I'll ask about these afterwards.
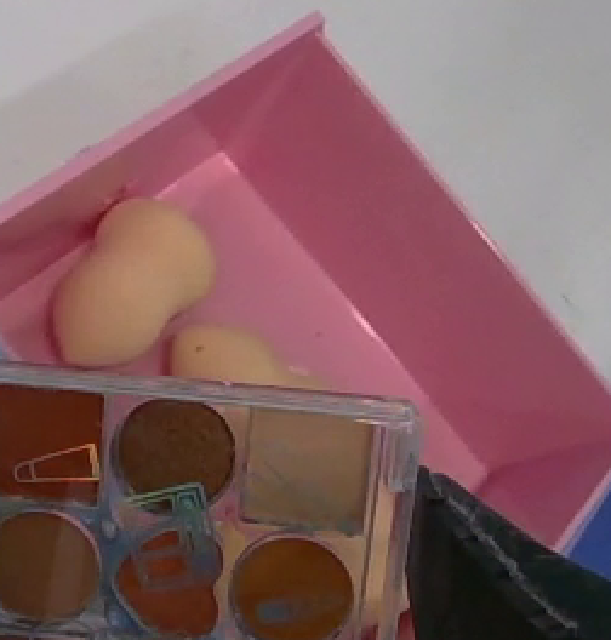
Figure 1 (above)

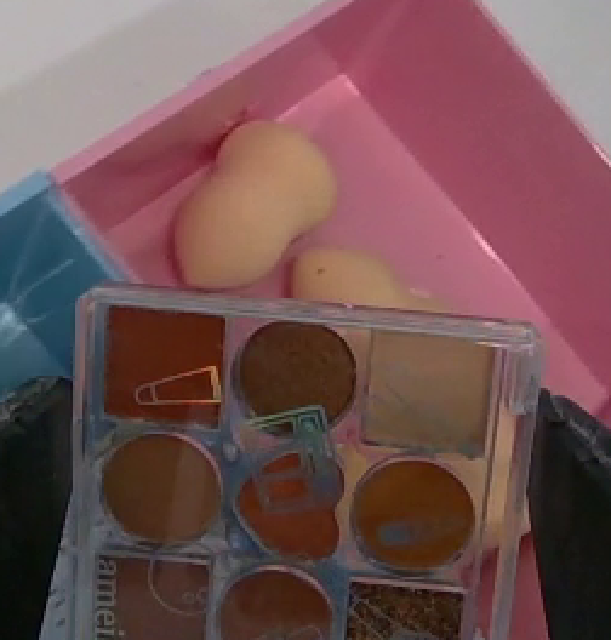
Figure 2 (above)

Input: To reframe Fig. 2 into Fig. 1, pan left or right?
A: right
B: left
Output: A
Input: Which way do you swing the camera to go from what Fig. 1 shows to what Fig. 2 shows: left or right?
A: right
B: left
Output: B
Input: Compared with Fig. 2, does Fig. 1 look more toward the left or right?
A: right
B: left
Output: A
